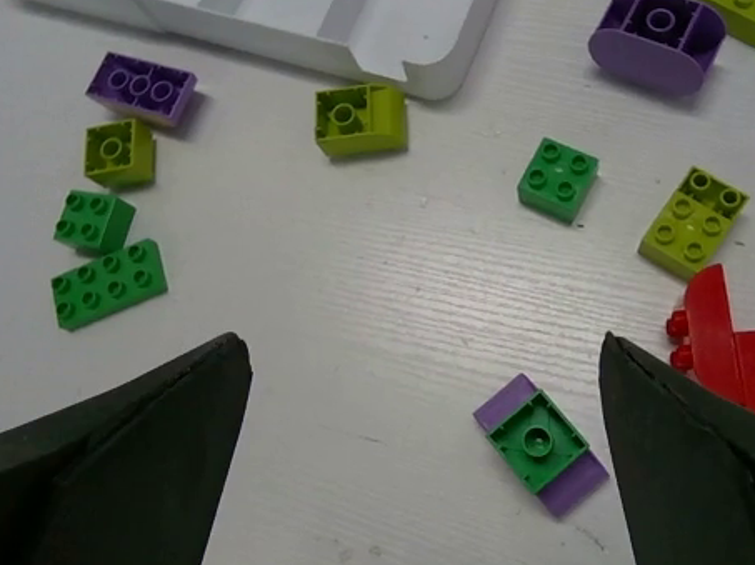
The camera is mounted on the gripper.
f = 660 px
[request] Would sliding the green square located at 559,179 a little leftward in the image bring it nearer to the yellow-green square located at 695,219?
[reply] no
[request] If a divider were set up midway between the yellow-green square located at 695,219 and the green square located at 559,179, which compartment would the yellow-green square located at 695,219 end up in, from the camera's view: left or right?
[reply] right
